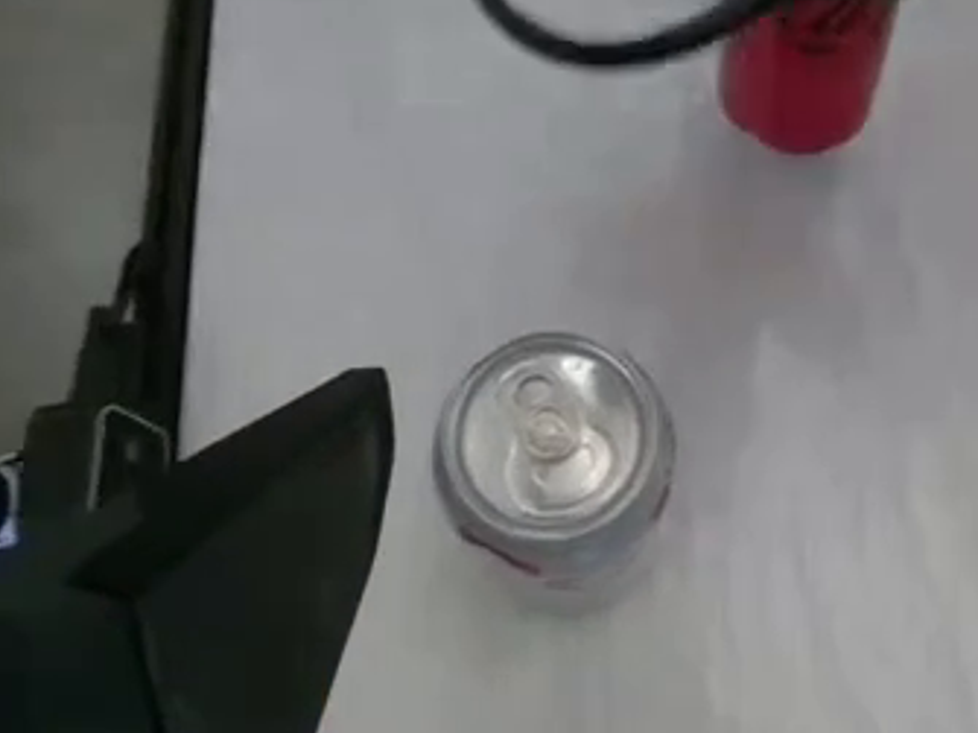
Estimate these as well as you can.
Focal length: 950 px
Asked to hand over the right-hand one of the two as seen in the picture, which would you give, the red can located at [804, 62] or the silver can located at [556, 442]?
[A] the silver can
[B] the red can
B
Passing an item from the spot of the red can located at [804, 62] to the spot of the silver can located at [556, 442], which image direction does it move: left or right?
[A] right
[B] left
B
